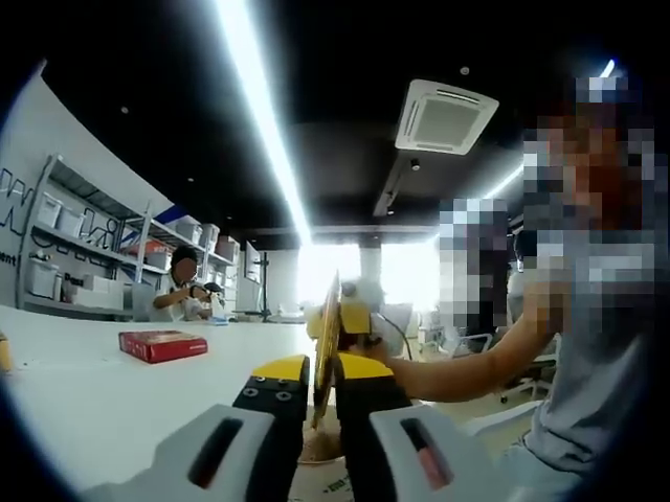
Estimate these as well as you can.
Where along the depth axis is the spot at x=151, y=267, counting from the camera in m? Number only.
2.08
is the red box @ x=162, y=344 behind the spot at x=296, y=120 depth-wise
nope
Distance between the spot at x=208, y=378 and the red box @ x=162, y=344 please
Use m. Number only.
0.16
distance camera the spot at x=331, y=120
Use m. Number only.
2.03
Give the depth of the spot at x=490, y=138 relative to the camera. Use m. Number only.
1.88
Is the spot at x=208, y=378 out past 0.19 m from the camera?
yep
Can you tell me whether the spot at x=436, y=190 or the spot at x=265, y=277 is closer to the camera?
spot at x=265, y=277
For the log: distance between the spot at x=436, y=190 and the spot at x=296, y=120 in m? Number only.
2.54
